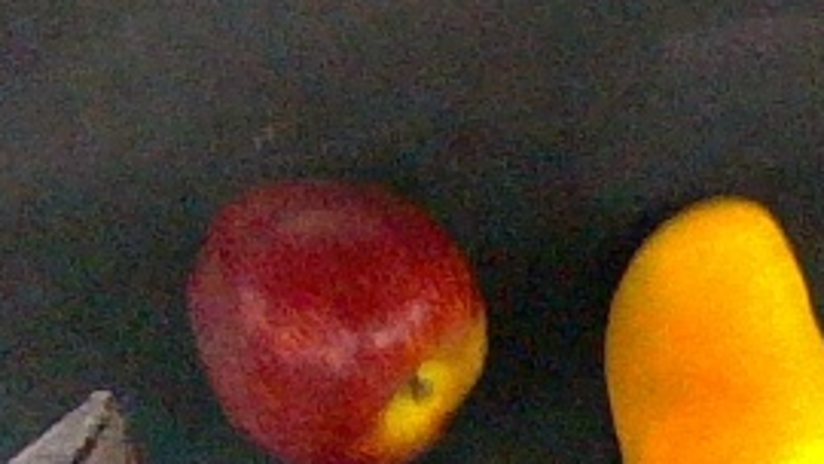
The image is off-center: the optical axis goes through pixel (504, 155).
Question: From the gripper camera's point of view, where exactly is the yellow-orange mango? Please answer with x, y, z in cm using the axes x right, y down, z forward.
Answer: 5.1, 6.0, 26.3

